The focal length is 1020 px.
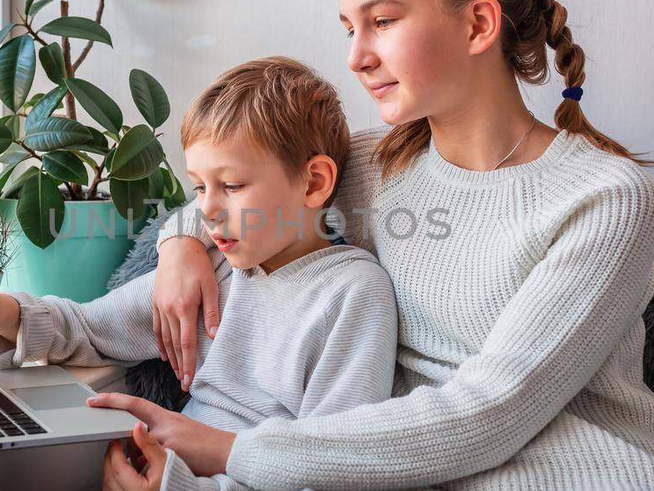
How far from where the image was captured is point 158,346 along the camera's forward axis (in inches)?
52.3

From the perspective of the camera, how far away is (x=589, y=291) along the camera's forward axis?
40.5 inches

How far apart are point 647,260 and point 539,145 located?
0.20 meters

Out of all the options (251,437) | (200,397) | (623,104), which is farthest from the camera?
(623,104)

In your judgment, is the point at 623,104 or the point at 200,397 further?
the point at 623,104

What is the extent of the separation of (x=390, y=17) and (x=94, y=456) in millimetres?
637

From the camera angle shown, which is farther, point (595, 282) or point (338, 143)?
point (338, 143)

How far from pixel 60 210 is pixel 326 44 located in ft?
1.65

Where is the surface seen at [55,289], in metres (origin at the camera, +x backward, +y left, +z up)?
(-1.52, 0.41, -0.07)

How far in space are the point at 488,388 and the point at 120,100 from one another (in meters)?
1.02

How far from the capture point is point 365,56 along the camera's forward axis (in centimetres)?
115

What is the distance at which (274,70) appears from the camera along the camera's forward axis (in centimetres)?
123

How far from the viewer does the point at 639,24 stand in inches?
58.6

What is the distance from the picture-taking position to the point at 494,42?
1.16 meters

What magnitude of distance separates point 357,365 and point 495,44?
15.6 inches

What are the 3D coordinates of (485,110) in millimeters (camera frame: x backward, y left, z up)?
(-1178, -181, 155)

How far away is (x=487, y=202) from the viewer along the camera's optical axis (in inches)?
45.9

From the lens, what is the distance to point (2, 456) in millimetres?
1080

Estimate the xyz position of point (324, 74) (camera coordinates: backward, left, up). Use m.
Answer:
(-1.65, 0.01, 0.28)

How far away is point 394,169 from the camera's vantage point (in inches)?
50.3

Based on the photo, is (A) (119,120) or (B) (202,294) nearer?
(B) (202,294)

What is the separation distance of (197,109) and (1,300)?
0.34 metres

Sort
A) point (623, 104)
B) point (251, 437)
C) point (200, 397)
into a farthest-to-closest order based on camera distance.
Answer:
point (623, 104) > point (200, 397) > point (251, 437)
